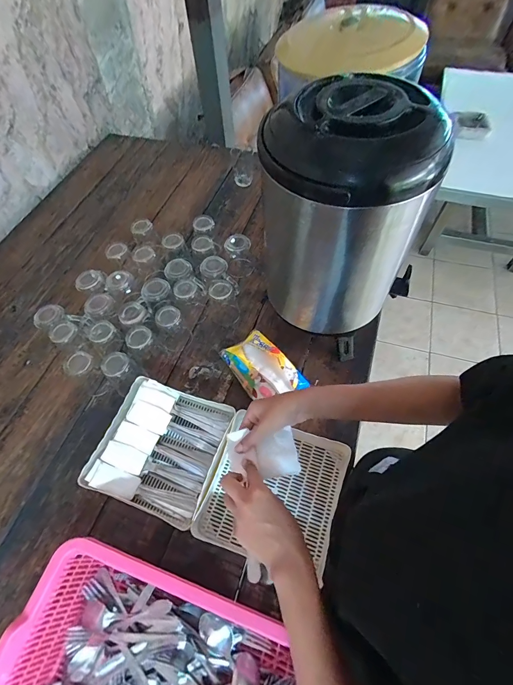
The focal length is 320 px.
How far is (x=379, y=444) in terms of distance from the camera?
55.8 cm

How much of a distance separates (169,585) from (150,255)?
2.072 feet

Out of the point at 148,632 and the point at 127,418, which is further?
the point at 127,418

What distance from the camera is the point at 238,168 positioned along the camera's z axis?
95.3 cm

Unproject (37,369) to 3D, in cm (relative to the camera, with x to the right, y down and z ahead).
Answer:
(-49.2, 6.1, 71.6)

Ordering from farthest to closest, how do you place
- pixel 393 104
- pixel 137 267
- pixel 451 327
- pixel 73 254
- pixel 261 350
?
1. pixel 451 327
2. pixel 73 254
3. pixel 137 267
4. pixel 261 350
5. pixel 393 104

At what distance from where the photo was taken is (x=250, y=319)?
76.1 cm

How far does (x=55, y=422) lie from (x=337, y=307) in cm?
60.1

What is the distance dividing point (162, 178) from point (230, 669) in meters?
1.17

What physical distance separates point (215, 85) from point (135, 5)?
1.600 ft

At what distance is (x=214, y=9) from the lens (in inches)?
33.74

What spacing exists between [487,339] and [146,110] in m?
1.77

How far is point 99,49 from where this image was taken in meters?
1.02

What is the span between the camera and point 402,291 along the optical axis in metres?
0.62

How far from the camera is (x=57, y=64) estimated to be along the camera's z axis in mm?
951

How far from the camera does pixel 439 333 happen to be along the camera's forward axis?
1469 mm

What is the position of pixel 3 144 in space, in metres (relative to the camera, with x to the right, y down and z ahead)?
(-0.705, -0.549, 0.888)

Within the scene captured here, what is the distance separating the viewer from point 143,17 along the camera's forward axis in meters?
1.18

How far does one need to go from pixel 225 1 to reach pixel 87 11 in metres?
1.02

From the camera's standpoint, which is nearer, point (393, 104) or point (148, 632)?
point (393, 104)

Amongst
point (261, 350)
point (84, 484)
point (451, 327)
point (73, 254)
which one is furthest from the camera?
point (451, 327)

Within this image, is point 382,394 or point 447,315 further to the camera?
point 447,315

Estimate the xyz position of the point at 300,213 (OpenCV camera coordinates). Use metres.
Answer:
(0.057, -0.167, 0.412)
